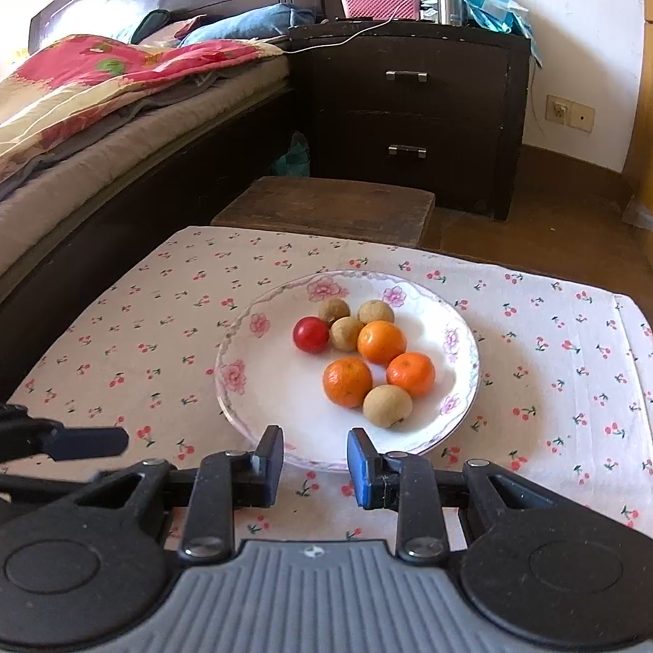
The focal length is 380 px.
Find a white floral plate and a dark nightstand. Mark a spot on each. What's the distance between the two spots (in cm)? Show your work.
White floral plate: pixel (260, 392), depth ≈ 26.8 cm
Dark nightstand: pixel (411, 116), depth ≈ 73.3 cm
Offset in the image plane ≈ 63.7 cm
Depth offset = 73.3 - 26.8 = 46.5 cm
Distance = sqrt(offset in the image plane^2 + depth offset^2) = sqrt(63.7^2 + 46.5^2) = 78.9 cm
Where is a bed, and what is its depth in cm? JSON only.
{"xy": [34, 141], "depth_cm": 29.6}
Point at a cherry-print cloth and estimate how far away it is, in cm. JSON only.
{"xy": [561, 362], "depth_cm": 26.2}
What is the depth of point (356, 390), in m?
0.243
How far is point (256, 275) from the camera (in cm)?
38.7
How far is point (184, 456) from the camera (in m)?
0.247
